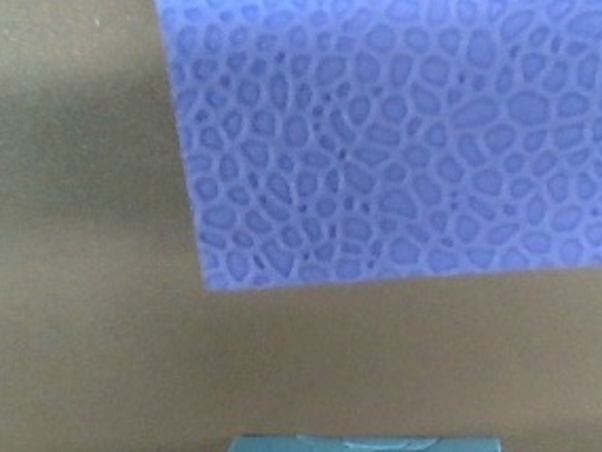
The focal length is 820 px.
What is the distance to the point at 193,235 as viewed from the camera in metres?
0.180

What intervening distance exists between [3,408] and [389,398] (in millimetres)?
91

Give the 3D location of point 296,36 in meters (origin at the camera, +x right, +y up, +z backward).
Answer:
(0.000, 0.036, -0.160)

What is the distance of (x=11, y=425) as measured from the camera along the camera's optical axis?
199 millimetres

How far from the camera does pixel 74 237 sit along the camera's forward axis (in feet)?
0.610

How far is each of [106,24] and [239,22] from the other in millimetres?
30

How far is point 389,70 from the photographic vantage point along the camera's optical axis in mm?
158

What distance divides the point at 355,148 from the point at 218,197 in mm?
31

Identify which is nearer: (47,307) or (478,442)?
(478,442)

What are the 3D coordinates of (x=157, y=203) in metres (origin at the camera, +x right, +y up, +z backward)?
(-0.030, 0.004, -0.181)

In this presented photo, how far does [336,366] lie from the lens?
0.180m

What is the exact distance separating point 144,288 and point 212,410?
3.2cm

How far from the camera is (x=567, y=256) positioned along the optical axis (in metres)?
0.162

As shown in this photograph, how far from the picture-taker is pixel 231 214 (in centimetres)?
17.3

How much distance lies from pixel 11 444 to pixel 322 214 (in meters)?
0.097

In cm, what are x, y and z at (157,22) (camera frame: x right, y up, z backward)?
(-2.8, 4.0, -17.3)

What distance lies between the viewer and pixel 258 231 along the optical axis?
0.172 m

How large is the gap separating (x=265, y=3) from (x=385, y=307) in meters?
0.066

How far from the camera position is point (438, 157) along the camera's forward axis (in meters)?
0.160

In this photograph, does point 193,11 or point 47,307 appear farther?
point 47,307
